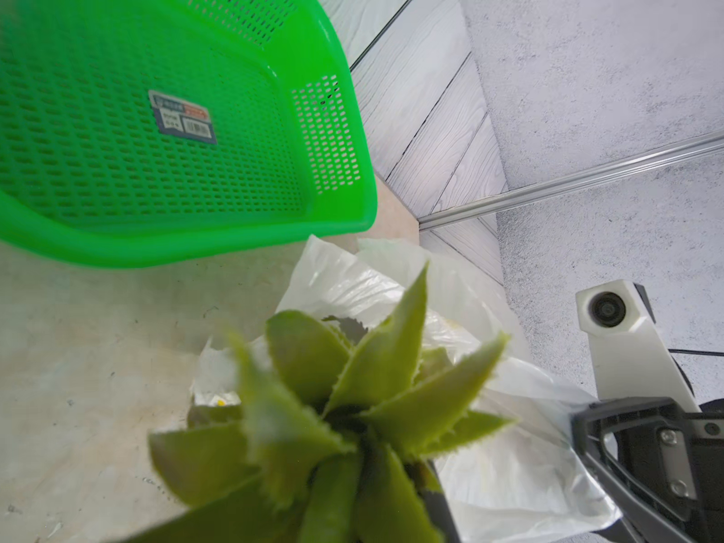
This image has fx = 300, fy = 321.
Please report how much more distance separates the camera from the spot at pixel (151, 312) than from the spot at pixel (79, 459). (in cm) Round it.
around 5 cm
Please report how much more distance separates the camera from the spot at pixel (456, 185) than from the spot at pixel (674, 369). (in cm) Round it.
around 62 cm
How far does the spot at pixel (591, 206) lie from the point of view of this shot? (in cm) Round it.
around 67 cm
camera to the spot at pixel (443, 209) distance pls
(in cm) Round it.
around 84 cm
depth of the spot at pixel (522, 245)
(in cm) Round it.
around 75 cm
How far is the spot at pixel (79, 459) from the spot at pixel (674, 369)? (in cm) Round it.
around 37 cm
